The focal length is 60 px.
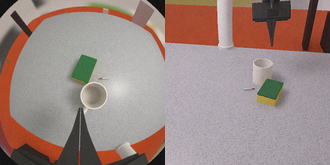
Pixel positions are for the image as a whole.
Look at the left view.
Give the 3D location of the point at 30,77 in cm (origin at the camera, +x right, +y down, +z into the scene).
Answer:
(-30.4, -3.0, 29.7)

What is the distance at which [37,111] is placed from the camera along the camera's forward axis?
0.259 meters

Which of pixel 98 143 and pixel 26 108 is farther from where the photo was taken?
pixel 26 108

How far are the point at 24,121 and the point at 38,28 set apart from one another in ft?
2.839

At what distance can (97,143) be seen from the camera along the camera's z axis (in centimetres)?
21.2

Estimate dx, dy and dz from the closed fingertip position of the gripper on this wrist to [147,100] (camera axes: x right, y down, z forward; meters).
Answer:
(0.375, 0.053, 0.115)

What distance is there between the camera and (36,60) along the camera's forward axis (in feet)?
1.033

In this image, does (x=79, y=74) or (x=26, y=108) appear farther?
(x=26, y=108)

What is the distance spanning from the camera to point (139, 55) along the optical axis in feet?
0.923

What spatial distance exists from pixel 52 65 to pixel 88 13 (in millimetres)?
681

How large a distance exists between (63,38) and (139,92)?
0.540 metres

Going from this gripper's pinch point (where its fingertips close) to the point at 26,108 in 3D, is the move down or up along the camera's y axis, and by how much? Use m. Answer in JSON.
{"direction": "down", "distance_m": 0.104}

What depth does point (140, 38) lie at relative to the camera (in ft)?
1.023

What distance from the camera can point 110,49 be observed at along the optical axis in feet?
0.972

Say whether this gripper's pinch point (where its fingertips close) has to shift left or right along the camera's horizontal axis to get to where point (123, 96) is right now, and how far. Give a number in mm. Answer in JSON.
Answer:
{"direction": "right", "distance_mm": 191}

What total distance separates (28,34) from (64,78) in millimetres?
2505

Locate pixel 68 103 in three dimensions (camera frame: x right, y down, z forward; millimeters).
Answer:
(-59, 90, 259)

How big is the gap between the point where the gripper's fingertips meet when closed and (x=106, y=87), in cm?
18.2

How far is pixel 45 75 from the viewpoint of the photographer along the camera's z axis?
29.0cm

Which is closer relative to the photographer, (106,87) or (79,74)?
(79,74)

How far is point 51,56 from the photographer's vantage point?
0.310 m

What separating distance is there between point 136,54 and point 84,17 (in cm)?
52.8

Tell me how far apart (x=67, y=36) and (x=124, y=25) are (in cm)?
55.1

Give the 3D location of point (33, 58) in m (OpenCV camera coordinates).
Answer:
(-0.323, -0.158, 0.322)

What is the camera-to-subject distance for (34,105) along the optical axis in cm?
26.6
